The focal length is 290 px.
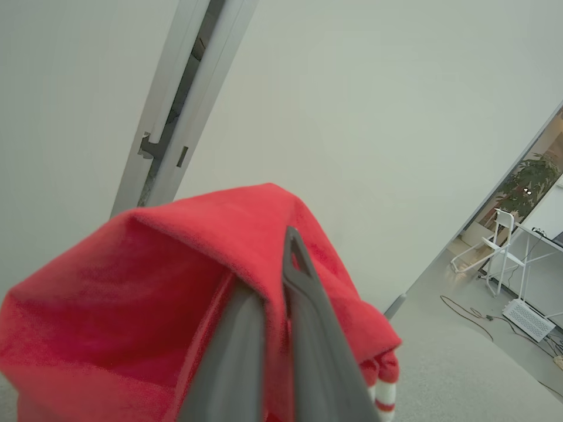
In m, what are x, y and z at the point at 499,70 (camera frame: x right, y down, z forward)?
(0.507, -0.328, 0.667)

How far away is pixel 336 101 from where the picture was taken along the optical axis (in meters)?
0.510

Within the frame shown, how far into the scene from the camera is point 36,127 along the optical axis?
13.06 inches

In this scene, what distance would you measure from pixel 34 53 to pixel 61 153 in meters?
0.121

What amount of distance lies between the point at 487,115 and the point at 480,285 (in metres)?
2.839

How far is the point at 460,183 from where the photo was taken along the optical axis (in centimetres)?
86.7

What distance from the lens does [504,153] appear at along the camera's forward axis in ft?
2.943

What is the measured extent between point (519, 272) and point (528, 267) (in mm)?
94

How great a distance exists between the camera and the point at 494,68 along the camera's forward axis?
25.68 inches

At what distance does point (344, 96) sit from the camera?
51.2 cm

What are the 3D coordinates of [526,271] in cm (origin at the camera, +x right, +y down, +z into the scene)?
(257.6, 64.0, 305.1)

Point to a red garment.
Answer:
(139, 305)

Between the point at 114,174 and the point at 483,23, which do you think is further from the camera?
the point at 483,23

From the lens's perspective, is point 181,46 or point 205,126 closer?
point 181,46

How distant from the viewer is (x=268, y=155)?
0.506m

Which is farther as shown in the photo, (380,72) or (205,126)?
(380,72)

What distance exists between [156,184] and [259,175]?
0.177m

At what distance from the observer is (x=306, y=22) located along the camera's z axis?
1.357 feet
